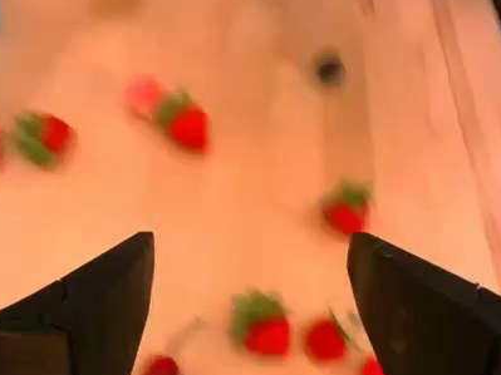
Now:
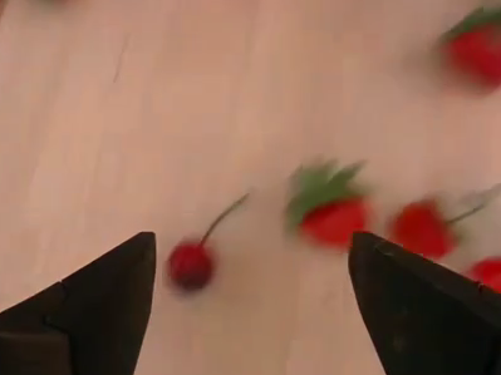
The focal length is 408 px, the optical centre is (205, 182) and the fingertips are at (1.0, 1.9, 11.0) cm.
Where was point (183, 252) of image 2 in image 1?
[151, 366]
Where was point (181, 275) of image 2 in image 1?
out of view
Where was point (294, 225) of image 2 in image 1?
[237, 343]
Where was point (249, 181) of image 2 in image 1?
[200, 308]
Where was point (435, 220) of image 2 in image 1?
[335, 330]
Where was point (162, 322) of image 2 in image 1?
out of view
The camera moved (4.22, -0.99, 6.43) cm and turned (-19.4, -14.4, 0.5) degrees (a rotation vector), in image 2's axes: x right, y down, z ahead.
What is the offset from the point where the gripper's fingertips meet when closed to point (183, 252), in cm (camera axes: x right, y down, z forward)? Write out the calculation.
In image 1: (151, 366)
Lens distortion: small
Corrected for the turn = (151, 366) rotated by (19.4, 14.4, -0.5) degrees = (256, 216)
Disparity in x = 256 - 183 = 73 px
Pixels from centre = 256 - 205 = 51 px
Depth = (focal length * move right - pixels from centre * move ahead) / disparity = (408 * 4.22 - 51 * 6.43) / 73 = (1721.76 - 327.93) / 73 = 1393.83 / 73 = 19.1 cm
Right of the camera = (x - centre x) * depth / focal length = (183 - 205) * 19.1 / 408 = -1.0 cm
Down from the camera = (y - centre y) * depth / focal length = (252 - 182) * 19.1 / 408 = 3.3 cm
Offset = (right, down, depth) - fingertips = (-1.0, 3.3, 19.1) - (1.0, 1.9, 11.0) = (-2.0, 1.4, 8.1) cm
Between the fingers? no
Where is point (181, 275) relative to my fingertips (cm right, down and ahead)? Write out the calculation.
In image 1: out of view, so can't triangulate
Depth: about 18.4 cm
Right of the camera = (x - centre x) * depth / focal length = (181 - 205) * 18.4 / 408 = -1.1 cm
Down from the camera = (y - centre y) * depth / focal length = (275 - 182) * 18.4 / 408 = 4.2 cm
Offset = (right, down, depth) - fingertips = (-1.1, 4.2, 18.4) - (1.0, 1.9, 11.0) = (-2.1, 2.3, 7.4) cm
Between the fingers? no
